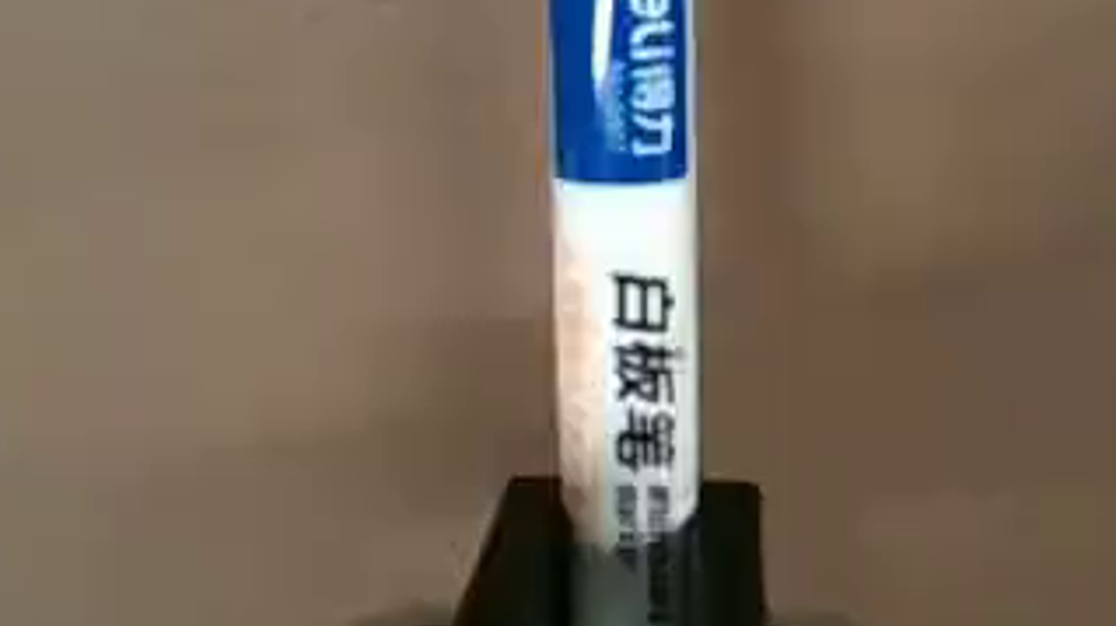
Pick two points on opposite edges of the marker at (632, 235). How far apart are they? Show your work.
Real size ≈ 1.4 cm
Opposite edges: (554, 237), (694, 235)
Apparent size = √((694 - 554)² + (237 - 235)²) = 140 px
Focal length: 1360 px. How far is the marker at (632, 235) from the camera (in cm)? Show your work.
Distance = focal length × real size / apparent size = 1360 × 1.4 / 140 = 13.6 cm
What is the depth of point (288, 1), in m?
0.17
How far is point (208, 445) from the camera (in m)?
0.19
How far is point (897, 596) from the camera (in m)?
0.19
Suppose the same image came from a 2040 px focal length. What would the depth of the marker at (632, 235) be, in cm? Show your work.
Distance = focal length × real size / apparent size = 2040 × 1.4 / 140 = 20.4 cm
